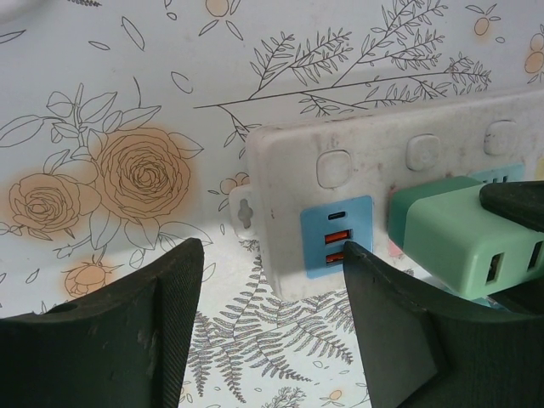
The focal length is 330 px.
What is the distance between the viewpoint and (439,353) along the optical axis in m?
0.06

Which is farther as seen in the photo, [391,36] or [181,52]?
[391,36]

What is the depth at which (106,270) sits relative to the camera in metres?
0.16

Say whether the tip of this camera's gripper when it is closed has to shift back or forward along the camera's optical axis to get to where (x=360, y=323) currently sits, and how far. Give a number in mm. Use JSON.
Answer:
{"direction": "back", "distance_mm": 33}

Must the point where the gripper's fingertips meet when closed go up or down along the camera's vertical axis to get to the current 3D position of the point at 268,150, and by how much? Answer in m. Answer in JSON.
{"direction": "up", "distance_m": 0.039}

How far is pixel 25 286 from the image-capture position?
0.486ft

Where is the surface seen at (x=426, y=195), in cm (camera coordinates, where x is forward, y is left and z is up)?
(13.7, -6.5, 0.4)

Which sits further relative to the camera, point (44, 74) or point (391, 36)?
point (391, 36)

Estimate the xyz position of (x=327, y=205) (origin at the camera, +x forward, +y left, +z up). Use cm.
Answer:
(14.1, -2.5, 0.0)

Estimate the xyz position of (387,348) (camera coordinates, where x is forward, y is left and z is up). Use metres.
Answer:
(0.090, -0.032, -0.039)

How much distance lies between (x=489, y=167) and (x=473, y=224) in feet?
0.21

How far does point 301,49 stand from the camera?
0.483 feet

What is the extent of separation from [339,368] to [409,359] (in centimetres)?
15.8

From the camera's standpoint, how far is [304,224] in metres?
0.14

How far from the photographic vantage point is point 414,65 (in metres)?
0.16

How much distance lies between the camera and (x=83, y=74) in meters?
0.13

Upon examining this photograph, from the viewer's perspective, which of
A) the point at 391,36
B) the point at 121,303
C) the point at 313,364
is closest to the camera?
the point at 121,303

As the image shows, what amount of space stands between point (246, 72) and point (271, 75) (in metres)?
0.01

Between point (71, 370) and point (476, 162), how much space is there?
0.559 feet

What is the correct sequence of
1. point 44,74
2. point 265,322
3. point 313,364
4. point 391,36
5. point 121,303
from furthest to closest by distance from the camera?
point 313,364 > point 265,322 > point 391,36 > point 44,74 > point 121,303

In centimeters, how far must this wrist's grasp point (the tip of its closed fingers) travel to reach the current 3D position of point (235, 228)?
2.5

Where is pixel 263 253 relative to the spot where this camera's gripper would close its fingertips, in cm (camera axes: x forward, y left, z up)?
(0.0, 0.3, -0.3)

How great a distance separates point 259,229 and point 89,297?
78 mm

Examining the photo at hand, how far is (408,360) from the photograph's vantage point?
7.7 cm

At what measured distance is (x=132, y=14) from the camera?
127 mm

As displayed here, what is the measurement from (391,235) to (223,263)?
8.3 centimetres

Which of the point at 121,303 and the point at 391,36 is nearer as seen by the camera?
the point at 121,303
